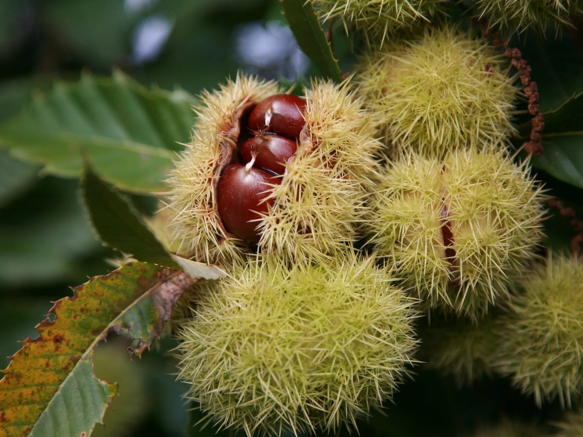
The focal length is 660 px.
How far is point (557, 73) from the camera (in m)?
0.261
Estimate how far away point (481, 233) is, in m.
0.215
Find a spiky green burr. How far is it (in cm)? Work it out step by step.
Location: (302, 186)
Edge pixels: (165, 212), (381, 143)
Apparent size = √((381 − 165)² + (212 − 143)²) = 227 px
Physical size ≈ 7.6 cm
Depth = focal length × physical size / apparent size = 660 × 7.6 / 227 = 22.1 cm
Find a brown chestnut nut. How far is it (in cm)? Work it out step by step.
Location: (243, 199)
Edge pixels: (239, 238), (246, 166)
Apparent size = √((246 − 239)² + (238 − 166)²) = 72 px
Physical size ≈ 2.4 cm
Depth = focal length × physical size / apparent size = 660 × 2.4 / 72 = 22.0 cm
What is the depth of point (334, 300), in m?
0.207
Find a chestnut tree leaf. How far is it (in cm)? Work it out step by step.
Location: (132, 228)
Edge pixels: (81, 185), (216, 278)
Apparent size = √((216 − 81)² + (278 − 185)²) = 164 px
Physical size ≈ 4.9 cm
Depth = focal length × physical size / apparent size = 660 × 4.9 / 164 = 19.7 cm
